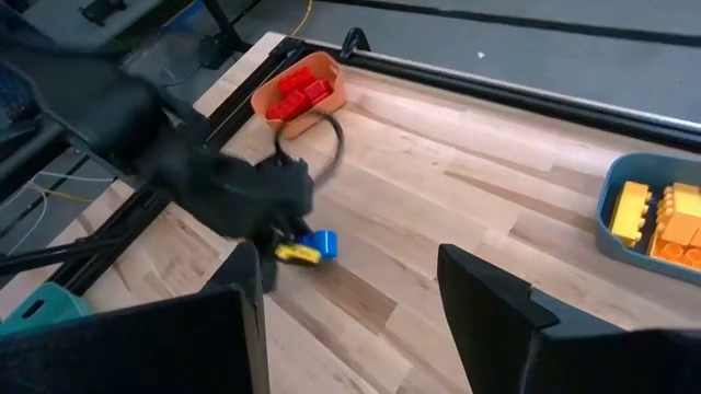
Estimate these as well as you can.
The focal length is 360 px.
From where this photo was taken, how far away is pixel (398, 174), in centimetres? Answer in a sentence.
The camera sees pixel (398, 174) at a depth of 50.9 cm.

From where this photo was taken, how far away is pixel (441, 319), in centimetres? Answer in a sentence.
The camera sees pixel (441, 319) at a depth of 38.7 cm.

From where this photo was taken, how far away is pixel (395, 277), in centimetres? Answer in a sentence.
The camera sees pixel (395, 277) at a depth of 42.9 cm.

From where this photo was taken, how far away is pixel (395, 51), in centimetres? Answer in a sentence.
The camera sees pixel (395, 51) at a depth of 208.7 cm.

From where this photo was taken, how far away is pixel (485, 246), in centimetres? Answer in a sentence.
The camera sees pixel (485, 246) at a depth of 41.4 cm.

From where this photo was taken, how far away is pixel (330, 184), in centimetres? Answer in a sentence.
The camera sees pixel (330, 184) at a depth of 53.8 cm.

